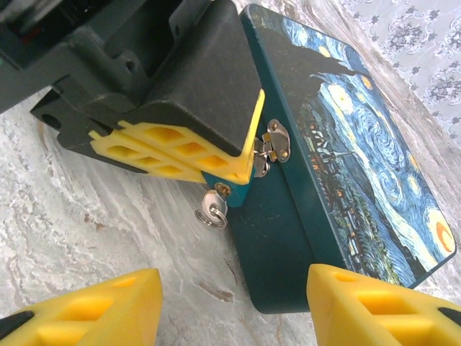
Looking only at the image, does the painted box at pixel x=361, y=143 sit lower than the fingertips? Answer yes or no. No
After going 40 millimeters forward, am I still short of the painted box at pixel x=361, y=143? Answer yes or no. Yes
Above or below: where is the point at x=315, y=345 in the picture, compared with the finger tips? Below
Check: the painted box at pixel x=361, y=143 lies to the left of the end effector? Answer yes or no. No
